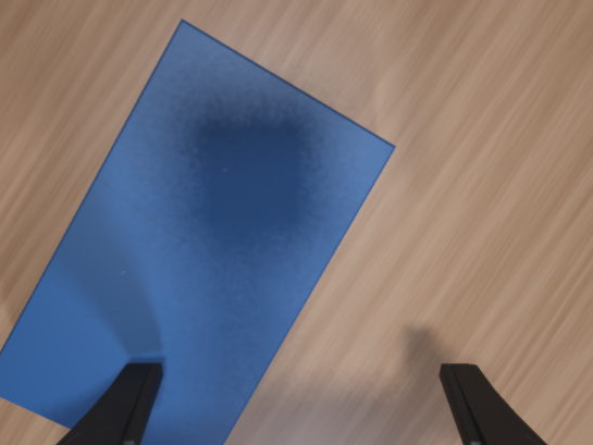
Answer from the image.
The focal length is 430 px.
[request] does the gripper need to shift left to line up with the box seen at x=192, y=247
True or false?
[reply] true
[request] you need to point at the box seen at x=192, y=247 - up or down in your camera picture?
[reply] up
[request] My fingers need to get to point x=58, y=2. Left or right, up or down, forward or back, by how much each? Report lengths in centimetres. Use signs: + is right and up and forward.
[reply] -6.8, 8.2, 5.5
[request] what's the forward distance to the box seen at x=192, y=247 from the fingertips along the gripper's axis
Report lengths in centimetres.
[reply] 1.5
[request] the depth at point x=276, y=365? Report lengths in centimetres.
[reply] 13.6
